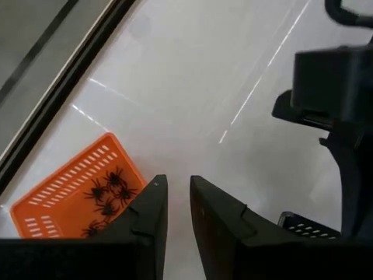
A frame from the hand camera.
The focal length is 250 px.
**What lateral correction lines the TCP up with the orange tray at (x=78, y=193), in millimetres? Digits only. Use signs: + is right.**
-114

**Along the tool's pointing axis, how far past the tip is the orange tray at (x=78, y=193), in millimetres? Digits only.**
194

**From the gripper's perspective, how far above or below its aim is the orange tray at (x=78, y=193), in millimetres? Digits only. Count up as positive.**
-122

